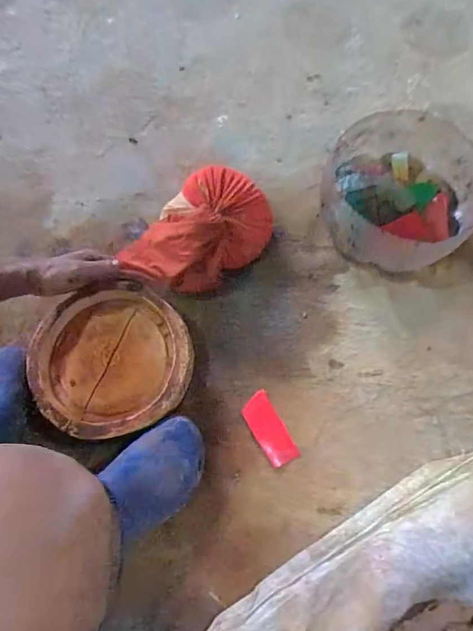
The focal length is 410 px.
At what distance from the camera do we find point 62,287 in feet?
1.905

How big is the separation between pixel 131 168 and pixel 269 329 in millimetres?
404

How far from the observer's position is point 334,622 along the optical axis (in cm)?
50.8

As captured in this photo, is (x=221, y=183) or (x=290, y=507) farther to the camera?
(x=221, y=183)

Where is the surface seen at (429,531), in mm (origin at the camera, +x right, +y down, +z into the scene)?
(261, 292, 540)

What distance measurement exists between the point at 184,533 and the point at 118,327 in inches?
12.35

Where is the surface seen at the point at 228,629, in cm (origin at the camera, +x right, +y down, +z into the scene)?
(-1.0, 40.1, 51.2)

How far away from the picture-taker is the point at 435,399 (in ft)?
2.000

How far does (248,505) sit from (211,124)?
658 mm

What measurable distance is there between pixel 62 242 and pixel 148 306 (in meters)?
0.226

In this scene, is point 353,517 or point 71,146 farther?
point 71,146

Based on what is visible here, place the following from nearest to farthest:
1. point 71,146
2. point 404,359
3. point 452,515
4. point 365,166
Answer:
point 452,515, point 404,359, point 365,166, point 71,146

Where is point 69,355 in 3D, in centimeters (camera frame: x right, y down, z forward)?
(-25.5, 6.2, 62.4)

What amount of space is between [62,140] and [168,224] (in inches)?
13.84

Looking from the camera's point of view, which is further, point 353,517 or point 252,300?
point 252,300

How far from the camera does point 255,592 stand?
0.526 metres

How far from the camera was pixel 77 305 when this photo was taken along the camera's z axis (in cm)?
64.2

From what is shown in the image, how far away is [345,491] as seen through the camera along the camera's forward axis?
0.569m

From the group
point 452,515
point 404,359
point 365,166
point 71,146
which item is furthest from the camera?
point 71,146

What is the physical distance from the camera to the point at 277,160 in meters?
0.778

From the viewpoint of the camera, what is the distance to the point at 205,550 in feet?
1.786

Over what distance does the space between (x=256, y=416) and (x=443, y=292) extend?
370mm

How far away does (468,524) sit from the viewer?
538 mm
